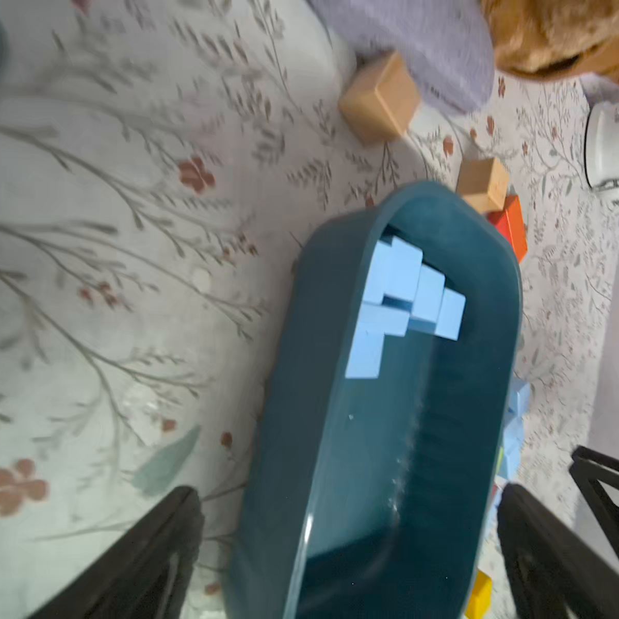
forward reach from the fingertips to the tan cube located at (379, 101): 145 millimeters
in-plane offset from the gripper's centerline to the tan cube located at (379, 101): 12 millimeters right, then 96 millimeters up
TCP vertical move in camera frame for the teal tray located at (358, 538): down
